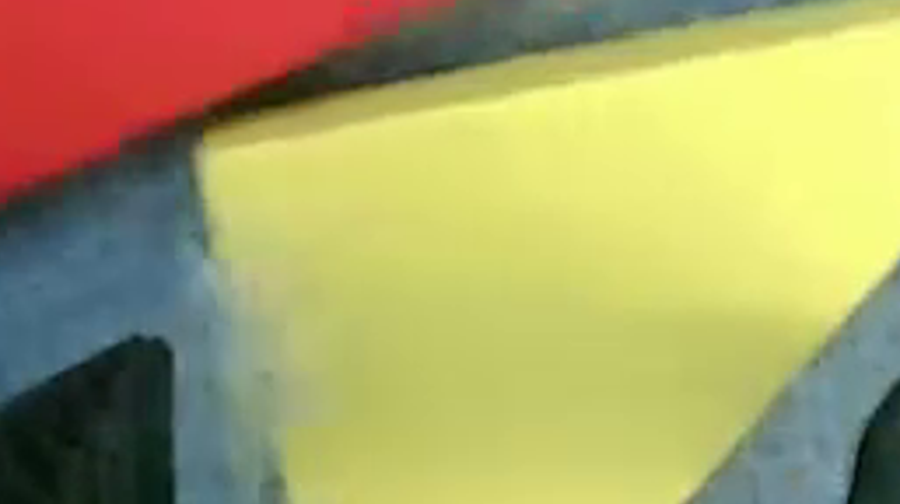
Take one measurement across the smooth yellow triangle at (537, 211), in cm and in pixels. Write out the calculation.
Physical size ≈ 3.8 cm
Endpoints: (396, 88), (762, 409)
Size in the image = √((762 − 396)² + (409 − 88)²) = 487 px
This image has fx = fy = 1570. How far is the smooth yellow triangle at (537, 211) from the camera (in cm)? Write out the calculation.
Distance from the camera = focal length × physical size ÷ size in the image = 1570 × 3.8 ÷ 487 = 12.3 cm
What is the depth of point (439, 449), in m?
0.127
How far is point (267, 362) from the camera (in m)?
0.128
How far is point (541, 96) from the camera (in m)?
0.116
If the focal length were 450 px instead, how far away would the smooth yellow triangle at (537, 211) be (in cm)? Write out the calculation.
Distance from the camera = focal length × physical size ÷ size in the image = 450 × 3.8 ÷ 487 = 3.5 cm
